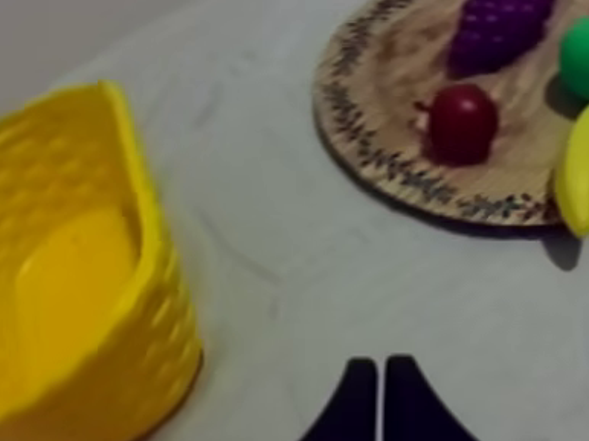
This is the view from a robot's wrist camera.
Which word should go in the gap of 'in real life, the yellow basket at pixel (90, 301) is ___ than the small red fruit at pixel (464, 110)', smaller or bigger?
bigger

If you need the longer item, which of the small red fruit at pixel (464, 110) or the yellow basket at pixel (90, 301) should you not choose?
the small red fruit

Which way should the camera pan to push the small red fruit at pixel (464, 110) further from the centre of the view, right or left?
left

